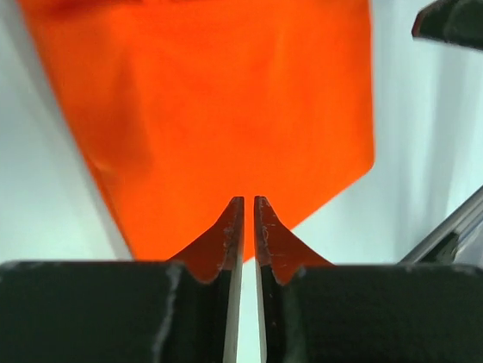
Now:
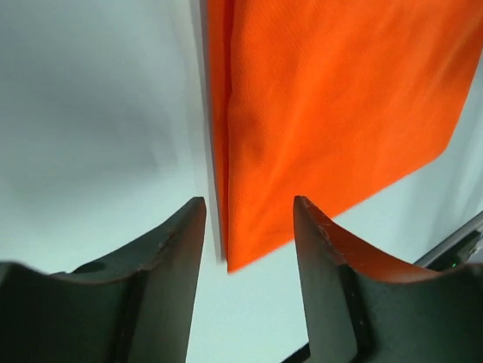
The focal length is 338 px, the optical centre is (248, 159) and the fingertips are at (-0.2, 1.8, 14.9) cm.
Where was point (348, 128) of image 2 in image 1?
[239, 164]
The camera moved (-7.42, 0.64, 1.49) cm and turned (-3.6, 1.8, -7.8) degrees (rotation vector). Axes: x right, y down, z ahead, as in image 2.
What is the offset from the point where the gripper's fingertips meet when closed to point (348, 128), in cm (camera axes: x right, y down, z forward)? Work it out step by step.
In image 1: (239, 164)
Lens distortion: small
With the camera's turn undone = (239, 164) rotated by (3.6, -1.8, 7.8) degrees = (229, 141)
Parallax in x = 229 - 348 = -119 px
Pixels from centre = 229 - 248 = -19 px
Depth = (focal length · move right - pixels from centre · move ahead) / parallax = (338 · (-7.42) - (-19) · 1.49) / (-119) = (-2507.96 - (-28.31)) / (-119) = -2479.65 / (-119) = 20.8 cm
Right of the camera = (x - centre x) · depth / focal length = (348 - 248) · 20.8 / 338 = 6.2 cm
Down from the camera = (y - centre y) · depth / focal length = (128 - 159) · 20.8 / 338 = -1.9 cm
From the fingertips = (right, down, depth) - fingertips = (6.2, -1.9, 20.8) - (-0.2, 1.8, 14.9) = (6.4, -3.7, 5.9) cm
Between the fingers? no
